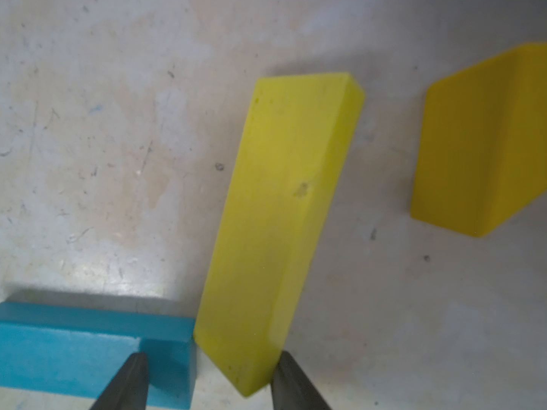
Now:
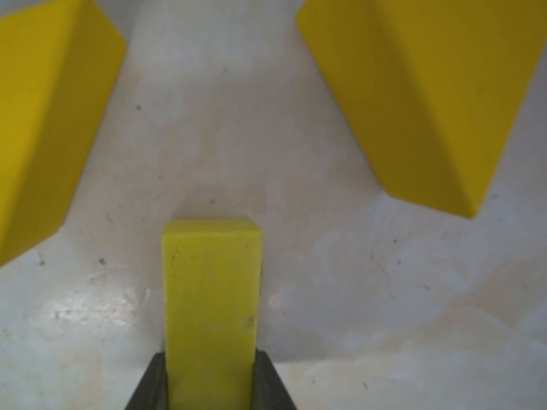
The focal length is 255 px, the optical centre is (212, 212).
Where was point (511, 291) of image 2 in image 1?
out of view
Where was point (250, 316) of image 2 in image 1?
moved
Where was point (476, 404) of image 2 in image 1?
out of view
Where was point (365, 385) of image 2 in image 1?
out of view
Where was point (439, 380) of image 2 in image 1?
out of view
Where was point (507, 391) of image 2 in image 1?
out of view
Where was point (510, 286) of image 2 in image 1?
out of view
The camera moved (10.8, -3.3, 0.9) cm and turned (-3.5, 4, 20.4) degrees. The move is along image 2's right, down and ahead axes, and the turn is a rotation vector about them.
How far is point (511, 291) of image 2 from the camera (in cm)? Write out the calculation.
Same point in image 1: out of view, so can't triangulate
Depth by eye ≈ 9.2 cm
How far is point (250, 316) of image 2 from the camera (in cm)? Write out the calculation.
Same point in image 1: it moved, so can't triangulate
Depth by eye ≈ 7.6 cm
